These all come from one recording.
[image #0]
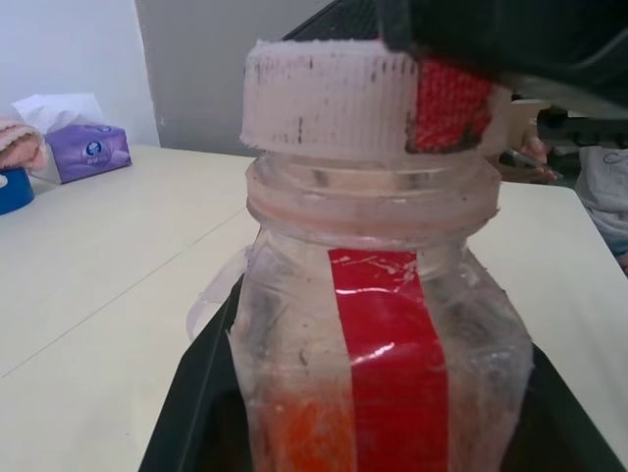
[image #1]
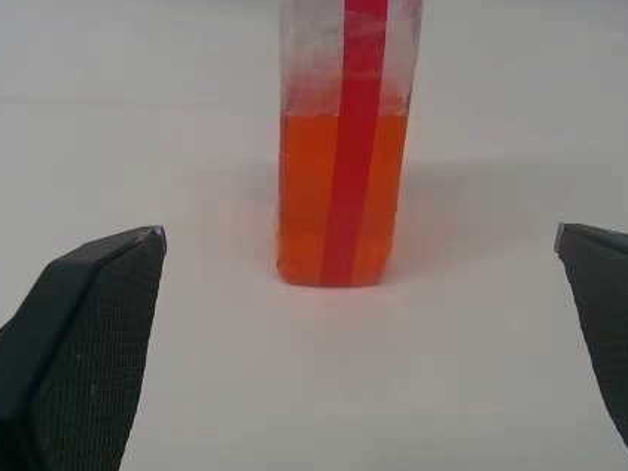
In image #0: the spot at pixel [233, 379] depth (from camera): 6.1cm
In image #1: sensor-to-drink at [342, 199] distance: 19.9cm
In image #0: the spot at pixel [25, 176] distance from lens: 49.7cm
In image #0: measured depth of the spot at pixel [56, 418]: 21.0cm
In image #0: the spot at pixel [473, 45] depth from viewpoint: 5.3cm
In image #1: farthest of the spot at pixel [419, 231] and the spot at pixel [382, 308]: the spot at pixel [419, 231]
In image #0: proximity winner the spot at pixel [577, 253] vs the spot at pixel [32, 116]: the spot at pixel [577, 253]
